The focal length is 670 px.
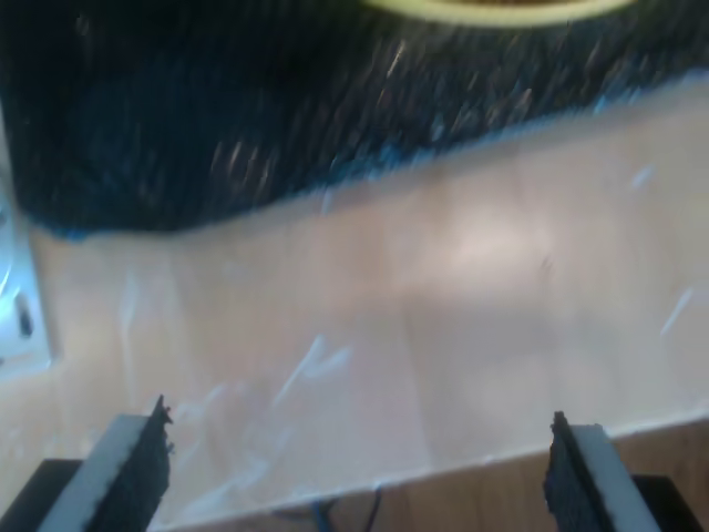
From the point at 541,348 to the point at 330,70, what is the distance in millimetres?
192

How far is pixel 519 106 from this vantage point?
355 millimetres

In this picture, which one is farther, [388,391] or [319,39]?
[388,391]

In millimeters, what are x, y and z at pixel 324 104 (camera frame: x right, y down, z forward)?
(-21, -86, 365)

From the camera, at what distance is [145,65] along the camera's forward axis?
1.231 feet

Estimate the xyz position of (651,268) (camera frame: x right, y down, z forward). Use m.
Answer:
(0.158, 0.003, 0.372)

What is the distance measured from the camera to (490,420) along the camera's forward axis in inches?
15.30

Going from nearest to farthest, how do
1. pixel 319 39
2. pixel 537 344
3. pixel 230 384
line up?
pixel 319 39, pixel 537 344, pixel 230 384

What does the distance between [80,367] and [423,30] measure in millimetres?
289

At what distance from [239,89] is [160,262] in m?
0.122

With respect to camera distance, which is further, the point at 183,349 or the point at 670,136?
the point at 183,349

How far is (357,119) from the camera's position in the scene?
36.4cm

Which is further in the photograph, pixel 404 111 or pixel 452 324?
pixel 452 324

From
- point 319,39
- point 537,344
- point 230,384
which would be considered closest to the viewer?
point 319,39

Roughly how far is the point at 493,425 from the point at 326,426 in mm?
99

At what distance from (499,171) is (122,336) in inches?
9.90

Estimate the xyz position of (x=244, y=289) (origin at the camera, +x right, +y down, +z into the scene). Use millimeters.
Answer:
(-72, 16, 411)

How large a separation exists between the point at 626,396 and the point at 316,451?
7.17 inches

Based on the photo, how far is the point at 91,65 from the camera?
0.380m

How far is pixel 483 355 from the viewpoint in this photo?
38.7cm

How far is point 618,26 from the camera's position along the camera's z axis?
0.336 m

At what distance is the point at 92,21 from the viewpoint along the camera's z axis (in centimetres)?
37.5

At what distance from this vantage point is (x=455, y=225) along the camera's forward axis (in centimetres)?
38.7
